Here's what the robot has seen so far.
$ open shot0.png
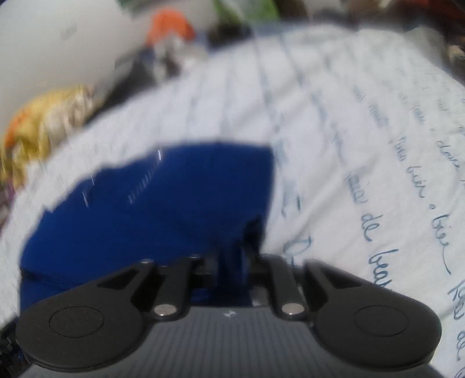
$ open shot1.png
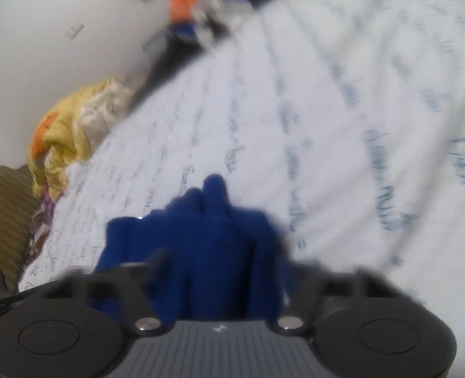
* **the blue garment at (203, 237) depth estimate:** 6 in
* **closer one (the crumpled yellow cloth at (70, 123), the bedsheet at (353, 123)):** the bedsheet
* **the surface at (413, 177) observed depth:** 5 in
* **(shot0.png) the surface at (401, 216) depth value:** 5 in
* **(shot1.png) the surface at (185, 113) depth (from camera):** 16 in
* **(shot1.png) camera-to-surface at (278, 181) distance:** 8 in
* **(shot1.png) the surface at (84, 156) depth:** 30 in
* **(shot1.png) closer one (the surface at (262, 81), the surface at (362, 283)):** the surface at (362, 283)
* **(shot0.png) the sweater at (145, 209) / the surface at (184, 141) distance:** 5 in
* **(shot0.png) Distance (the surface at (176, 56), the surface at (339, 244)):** 28 in
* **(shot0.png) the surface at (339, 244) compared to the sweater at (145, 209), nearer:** the surface at (339, 244)
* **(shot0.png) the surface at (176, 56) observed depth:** 23 in
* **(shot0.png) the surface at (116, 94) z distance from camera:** 24 in
